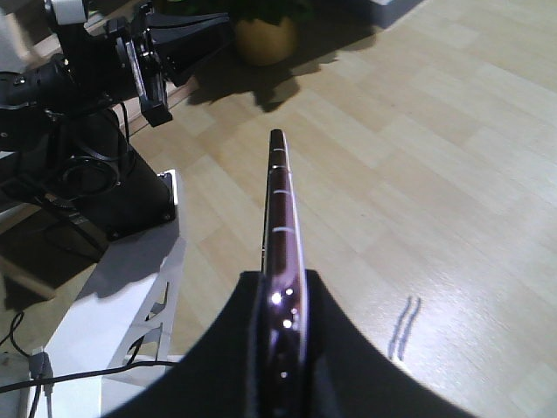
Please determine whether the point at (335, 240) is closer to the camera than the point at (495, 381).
no
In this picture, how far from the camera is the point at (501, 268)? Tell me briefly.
Roughly 4.0 feet.
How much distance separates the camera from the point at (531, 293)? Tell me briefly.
Its depth is about 3.8 feet.
